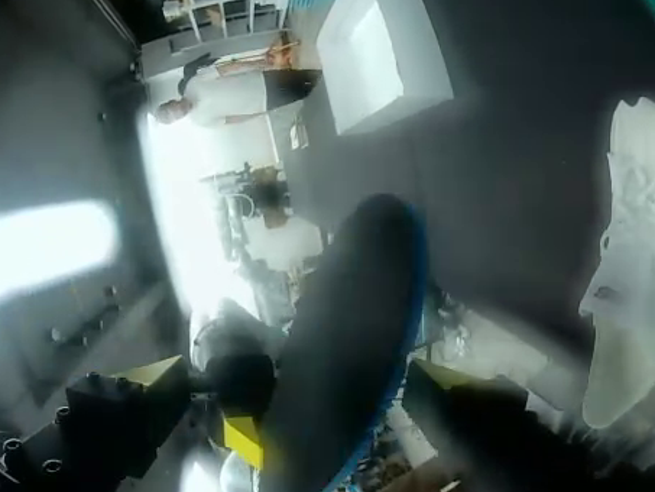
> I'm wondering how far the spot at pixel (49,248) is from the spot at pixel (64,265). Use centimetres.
29.5 cm.
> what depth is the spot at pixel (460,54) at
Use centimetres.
38.0 cm.
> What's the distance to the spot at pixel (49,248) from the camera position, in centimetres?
216.4 cm.
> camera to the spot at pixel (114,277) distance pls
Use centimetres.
345.1 cm.
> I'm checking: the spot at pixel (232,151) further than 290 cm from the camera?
Yep.
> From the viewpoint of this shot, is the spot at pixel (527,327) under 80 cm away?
Yep.
